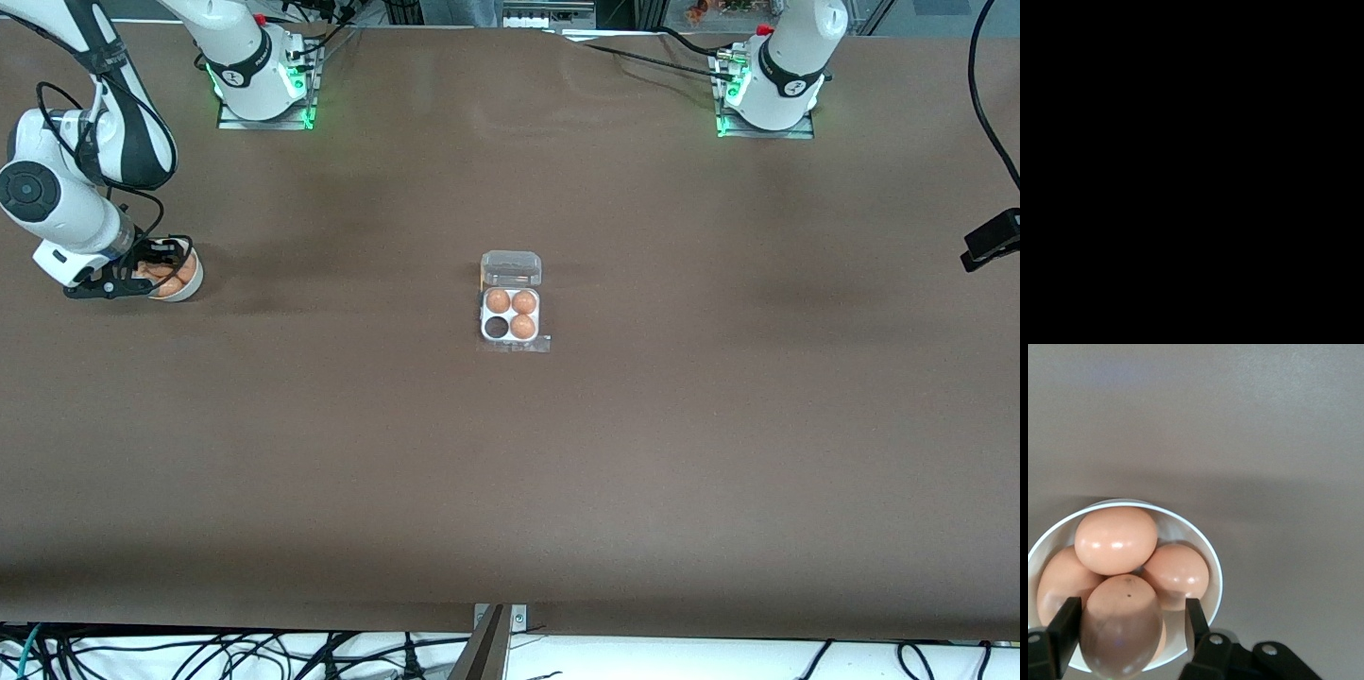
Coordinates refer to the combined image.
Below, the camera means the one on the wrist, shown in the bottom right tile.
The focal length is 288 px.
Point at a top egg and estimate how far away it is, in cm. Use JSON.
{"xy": [1121, 632], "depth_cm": 13.1}
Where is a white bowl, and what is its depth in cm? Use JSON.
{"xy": [1213, 567], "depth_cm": 17.6}
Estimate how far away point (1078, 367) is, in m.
0.17
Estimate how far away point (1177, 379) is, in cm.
17.6
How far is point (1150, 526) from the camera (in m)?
0.17
